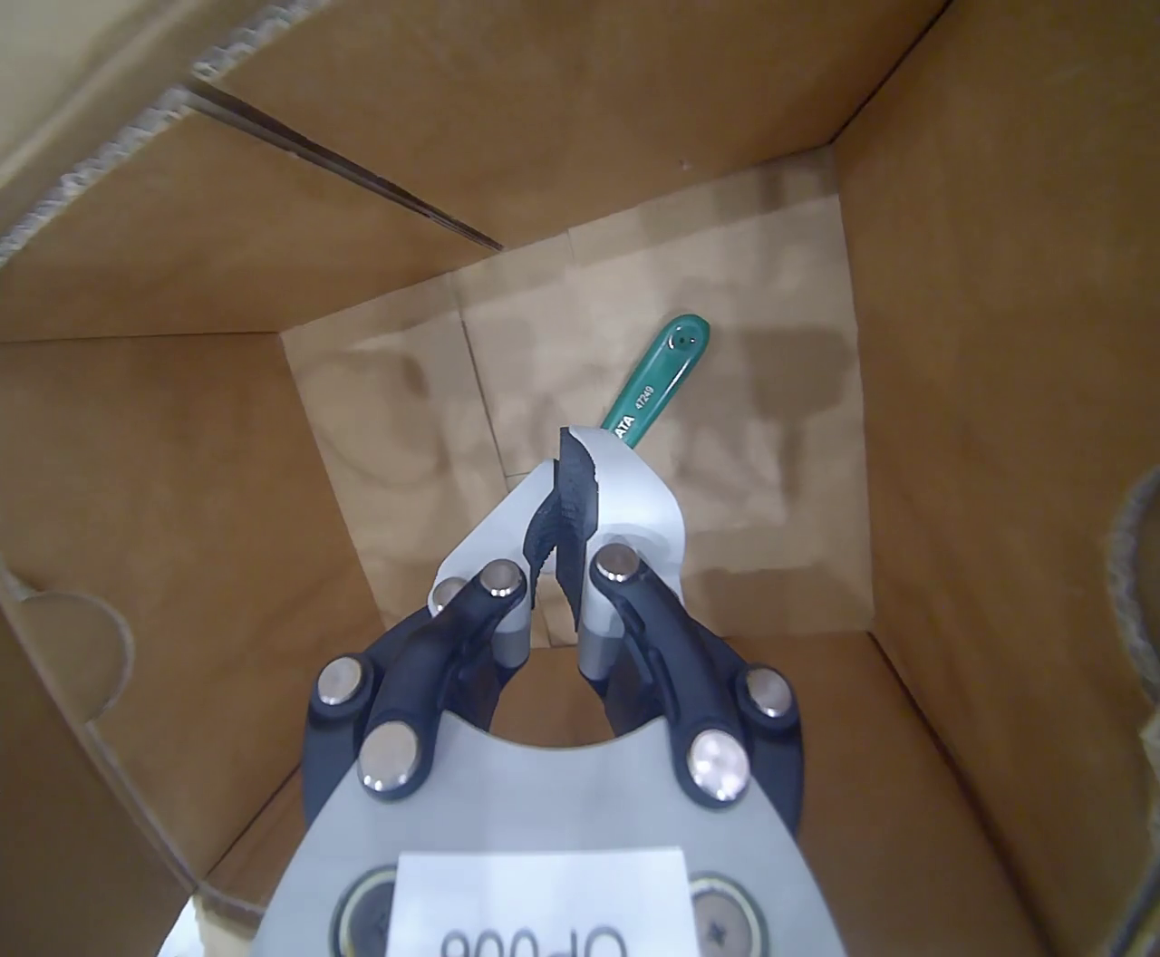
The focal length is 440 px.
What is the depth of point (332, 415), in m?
0.250
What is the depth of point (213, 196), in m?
0.097
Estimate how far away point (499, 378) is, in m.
0.221
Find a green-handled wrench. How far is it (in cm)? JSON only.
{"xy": [657, 375], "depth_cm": 19.3}
